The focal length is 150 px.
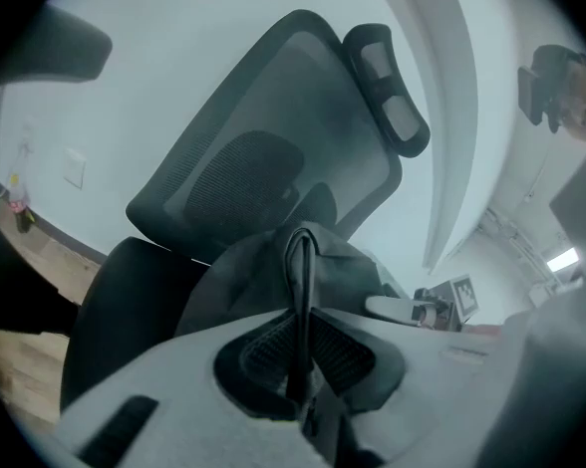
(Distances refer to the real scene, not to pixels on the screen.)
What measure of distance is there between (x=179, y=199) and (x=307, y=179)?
0.26 metres

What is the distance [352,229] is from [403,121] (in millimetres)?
375

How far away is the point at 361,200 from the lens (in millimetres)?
430

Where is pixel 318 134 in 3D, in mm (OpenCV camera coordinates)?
(53, -213, 287)

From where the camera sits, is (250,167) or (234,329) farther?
(250,167)

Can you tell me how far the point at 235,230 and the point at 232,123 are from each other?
197 millimetres

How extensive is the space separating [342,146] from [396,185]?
278mm

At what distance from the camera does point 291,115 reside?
0.24 m

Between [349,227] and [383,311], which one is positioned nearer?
[383,311]

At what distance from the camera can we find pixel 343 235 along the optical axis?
45.7cm

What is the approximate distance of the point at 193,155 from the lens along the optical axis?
204 mm

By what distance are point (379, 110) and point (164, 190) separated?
1.712ft

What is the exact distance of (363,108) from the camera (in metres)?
0.29

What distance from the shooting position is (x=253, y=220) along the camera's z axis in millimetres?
308

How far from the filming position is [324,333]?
86 mm

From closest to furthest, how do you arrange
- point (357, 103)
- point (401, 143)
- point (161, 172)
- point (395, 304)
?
1. point (395, 304)
2. point (161, 172)
3. point (357, 103)
4. point (401, 143)

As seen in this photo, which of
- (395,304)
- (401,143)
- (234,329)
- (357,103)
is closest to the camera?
(234,329)

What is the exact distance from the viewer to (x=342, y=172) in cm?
35.7

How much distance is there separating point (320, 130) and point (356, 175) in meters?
0.16

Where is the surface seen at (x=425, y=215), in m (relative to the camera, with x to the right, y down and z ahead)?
(0.978, -0.142, 0.894)

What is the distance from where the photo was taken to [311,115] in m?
0.26

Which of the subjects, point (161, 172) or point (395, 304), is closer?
point (395, 304)

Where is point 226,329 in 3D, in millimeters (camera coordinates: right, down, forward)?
(-40, 56, 76)
